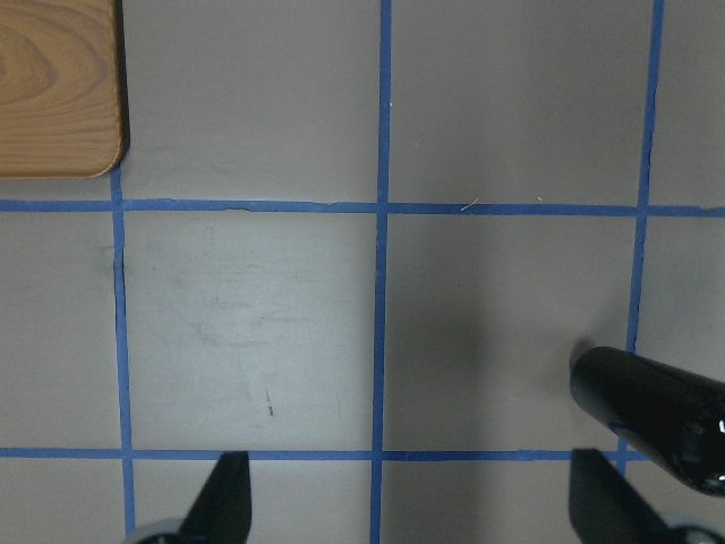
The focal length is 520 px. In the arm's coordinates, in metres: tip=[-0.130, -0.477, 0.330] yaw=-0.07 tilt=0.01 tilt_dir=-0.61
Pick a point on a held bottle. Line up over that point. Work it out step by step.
Held bottle: at (657, 413)
Where the gripper would land: (375, 295)
Gap right in the image ≈ 0.187 m
Gap up in the image ≈ -0.060 m
Image right, in the arm's axes = (cos(yaw), sin(yaw)) = (cos(-0.07), sin(-0.07)) = (0.998, -0.070)
Image up, in the arm's axes = (-sin(yaw), cos(yaw)) = (0.070, 0.998)
Move = gap right × image right + gap up × image up = 0.187 × (0.998, -0.070) + (-0.060) × (0.070, 0.998) = (0.182, -0.073) m
Target = tip + move = (-0.130, -0.477) + (0.182, -0.073) = (0.052, -0.550) m
Distance to move = √(0.182² + (-0.073)²) = 0.196 m
Lined up before moving (within 0.02 m)? 0.196 ≥ 0.02, so no
